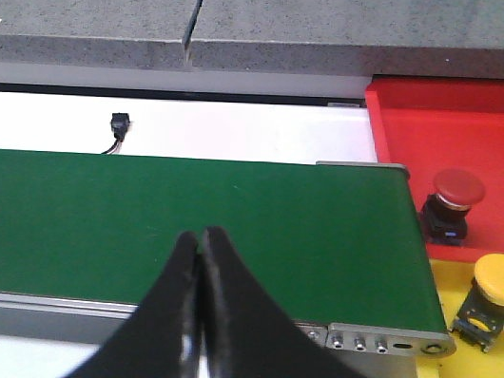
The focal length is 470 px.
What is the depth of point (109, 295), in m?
0.341
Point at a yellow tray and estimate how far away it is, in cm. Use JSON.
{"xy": [467, 363], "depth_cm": 35.7}
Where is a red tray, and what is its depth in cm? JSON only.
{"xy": [433, 125], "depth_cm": 55.0}
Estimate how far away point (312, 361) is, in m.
0.062
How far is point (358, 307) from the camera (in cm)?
32.3
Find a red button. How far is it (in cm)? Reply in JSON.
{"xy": [460, 187], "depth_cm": 38.2}
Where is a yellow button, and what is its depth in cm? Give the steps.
Pixel: (490, 266)
Endpoints: (489, 255), (489, 299)
Apparent span = 299 − 255 = 44 px
Actual span ≈ 3.2 cm
Depth = focal length × actual span / apparent span = 470 × 3.2 / 44 = 34.2 cm
